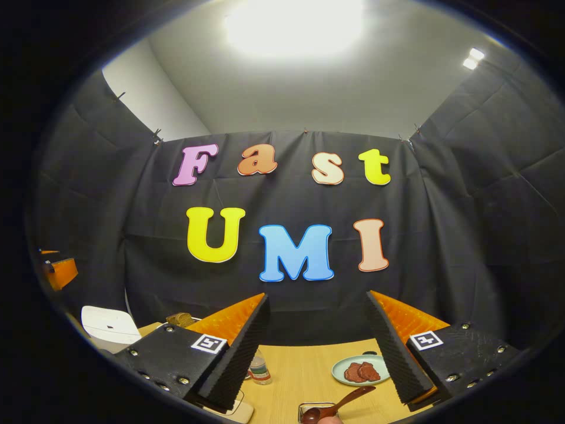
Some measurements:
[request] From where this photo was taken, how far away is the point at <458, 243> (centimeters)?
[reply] 63.6 centimeters
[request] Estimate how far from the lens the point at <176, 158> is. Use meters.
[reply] 1.226 meters
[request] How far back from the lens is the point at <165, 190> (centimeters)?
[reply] 111.4 centimeters
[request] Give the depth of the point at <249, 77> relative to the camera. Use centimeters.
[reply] 201.8 centimeters
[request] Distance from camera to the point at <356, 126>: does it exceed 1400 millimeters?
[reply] yes
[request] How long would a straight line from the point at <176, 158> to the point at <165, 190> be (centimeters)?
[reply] 31.0 centimeters
